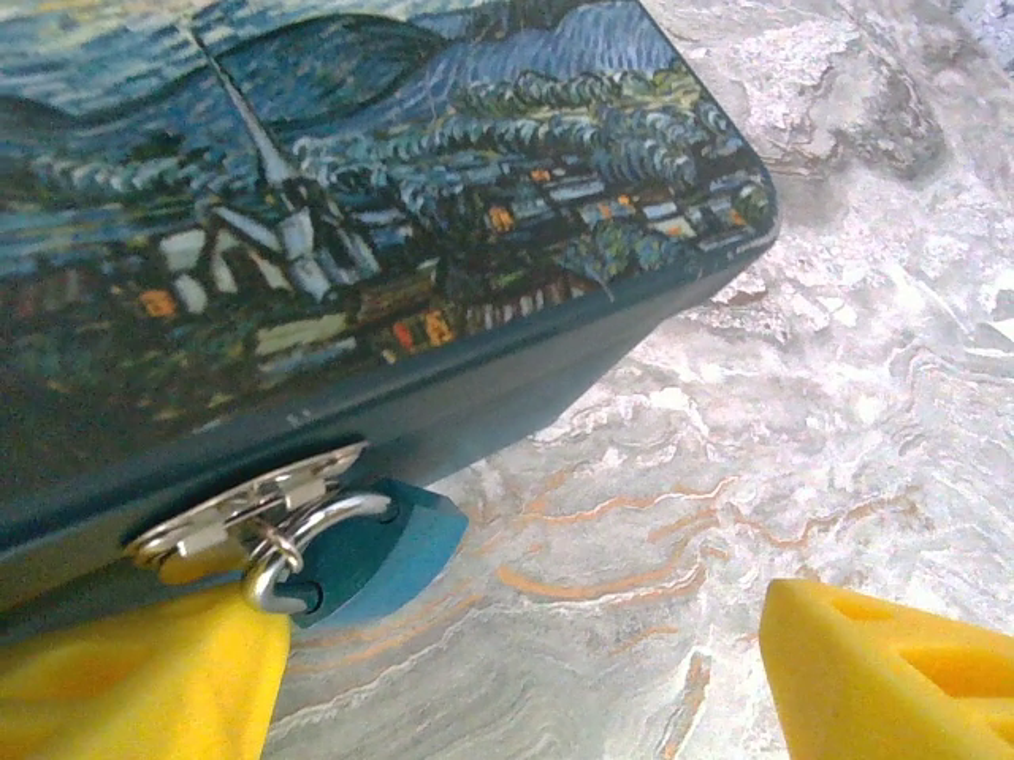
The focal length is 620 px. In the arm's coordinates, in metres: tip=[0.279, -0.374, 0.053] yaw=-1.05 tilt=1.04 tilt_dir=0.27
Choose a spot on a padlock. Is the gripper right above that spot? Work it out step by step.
Padlock: at (373, 551)
Going straight down, the gripper lands at: (454, 644)
Gap right in the picture ≈ -0.024 m
Gap up in the picture ≈ 0.007 m
Picture right, in the arm's axes = (cos(yaw), sin(yaw)) = (cos(-1.05), sin(-1.05)) = (0.498, -0.867)
Picture up, in the arm's axes = (-sin(yaw), cos(yaw)) = (0.867, 0.498)
Move = gap right × picture right + gap up × picture up = -0.024 × (0.498, -0.867) + 0.007 × (0.867, 0.498) = (-0.006, 0.024) m
New position = tip + move = (0.279, -0.374) + (-0.006, 0.024) = (0.273, -0.350) m
Distance to move = √((-0.006)² + 0.024²) = 0.025 m
Lined up (within 0.02 m)? 0.025 ≥ 0.02, so no
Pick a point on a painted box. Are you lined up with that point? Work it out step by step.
Painted box: at (395, 238)
Going straight down, the gripper lands at: (454, 644)
Gap right in the picture ≈ -0.031 m
Gap up in the picture ≈ 0.028 m
Picture right, in the arm's axes = (cos(yaw), sin(yaw)) = (cos(-1.05), sin(-1.05)) = (0.498, -0.867)
Picture up, in the arm's axes = (-sin(yaw), cos(yaw)) = (0.867, 0.498)
Move = gap right × picture right + gap up × picture up = -0.031 × (0.498, -0.867) + 0.028 × (0.867, 0.498) = (0.009, 0.041) m
New position = tip + move = (0.279, -0.374) + (0.009, 0.041) = (0.288, -0.333) m
Distance to move = √(0.009² + 0.041²) = 0.042 m
Lined up (within 0.02 m)? 0.042 ≥ 0.02, so no
